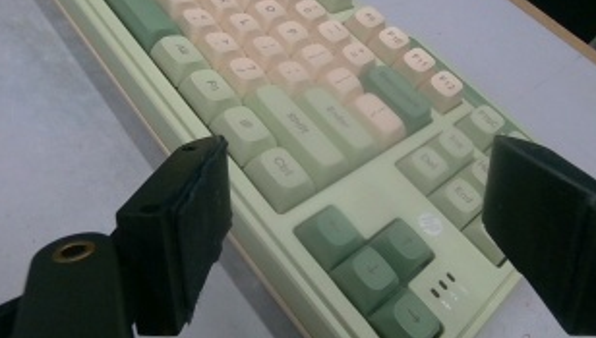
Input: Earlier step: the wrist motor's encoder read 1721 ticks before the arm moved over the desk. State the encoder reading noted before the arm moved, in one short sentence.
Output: The encoder read 1721 ticks.
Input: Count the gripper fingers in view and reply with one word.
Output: Two
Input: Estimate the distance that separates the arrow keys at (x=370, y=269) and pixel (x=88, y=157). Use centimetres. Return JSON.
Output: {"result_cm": 11.6}
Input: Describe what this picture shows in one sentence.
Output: A green and cream keyboard lies on a pale surface, with two dark gripper fingers reaching in from the left and right.
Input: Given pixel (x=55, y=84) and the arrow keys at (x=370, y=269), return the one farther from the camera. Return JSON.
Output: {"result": "pixel (x=55, y=84)"}
